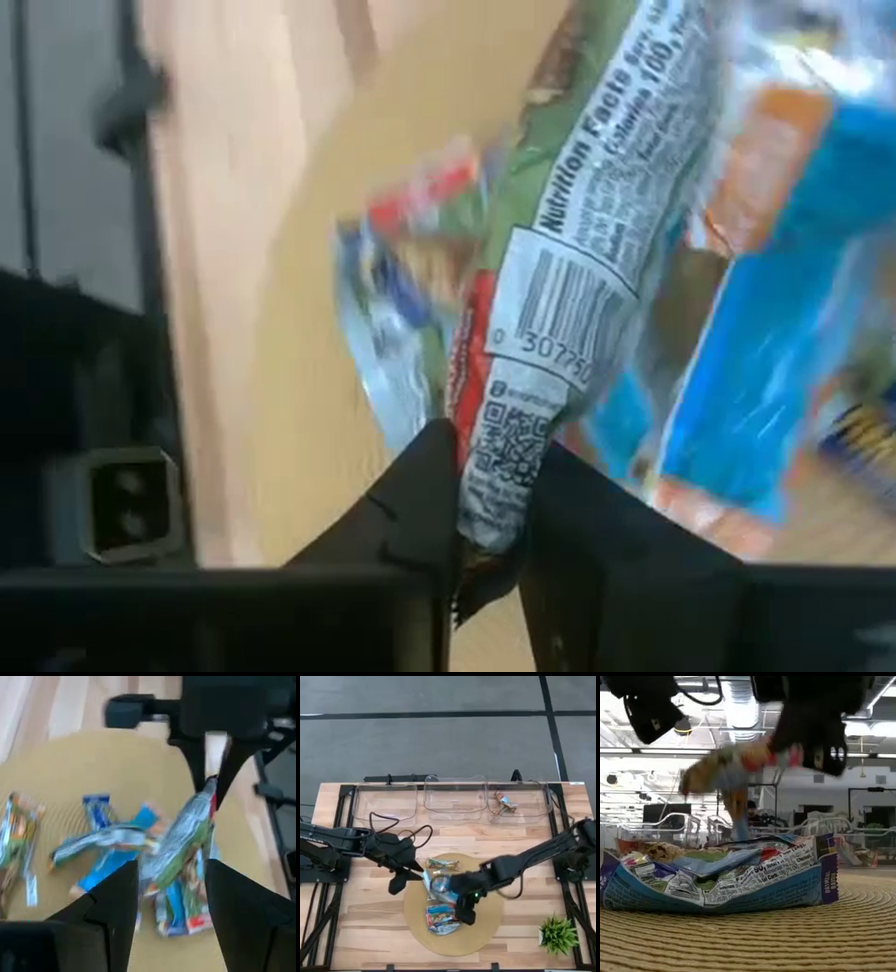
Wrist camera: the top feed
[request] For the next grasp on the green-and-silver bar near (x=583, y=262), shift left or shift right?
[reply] right
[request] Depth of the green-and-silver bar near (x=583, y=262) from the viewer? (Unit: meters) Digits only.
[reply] 0.088
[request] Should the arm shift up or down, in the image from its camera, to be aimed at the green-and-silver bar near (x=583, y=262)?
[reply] up
